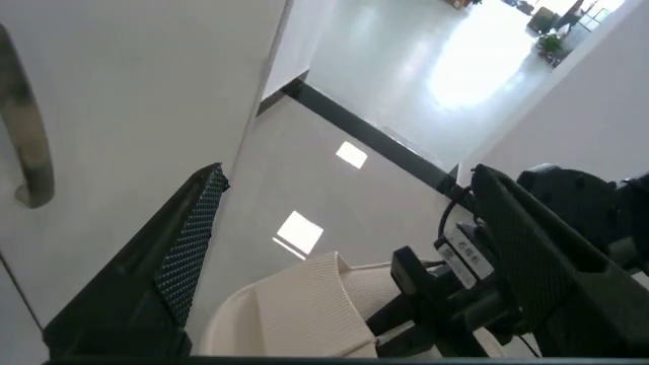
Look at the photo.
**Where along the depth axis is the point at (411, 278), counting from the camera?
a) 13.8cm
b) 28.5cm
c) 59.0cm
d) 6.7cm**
b) 28.5cm

